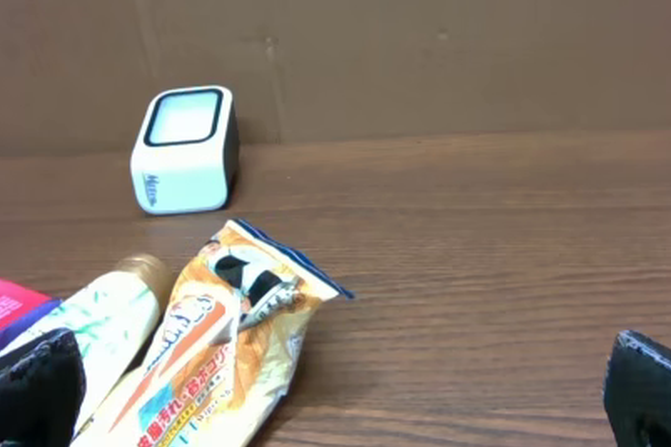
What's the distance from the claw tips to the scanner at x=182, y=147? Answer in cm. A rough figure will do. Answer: About 45 cm
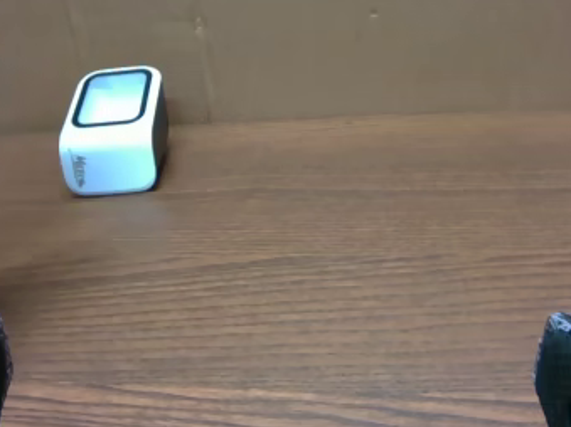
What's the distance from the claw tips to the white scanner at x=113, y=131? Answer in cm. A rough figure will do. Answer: About 44 cm
